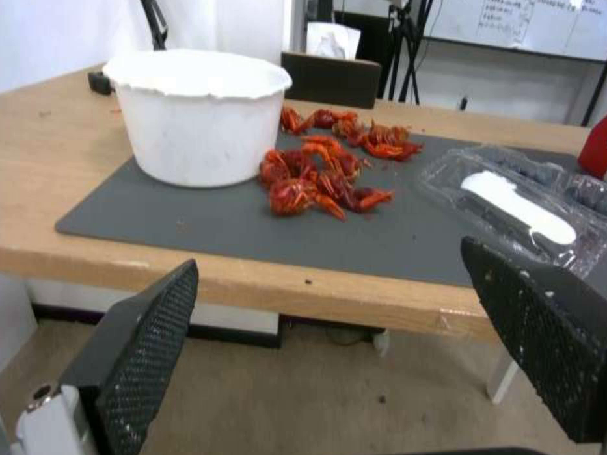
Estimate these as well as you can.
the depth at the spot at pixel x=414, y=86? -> 2072 mm
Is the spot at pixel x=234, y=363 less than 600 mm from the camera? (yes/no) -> no
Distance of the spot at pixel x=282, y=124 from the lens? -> 562 mm
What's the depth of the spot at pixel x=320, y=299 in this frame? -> 268 mm
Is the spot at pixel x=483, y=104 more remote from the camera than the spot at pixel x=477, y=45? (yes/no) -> yes
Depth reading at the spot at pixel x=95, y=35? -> 796 mm
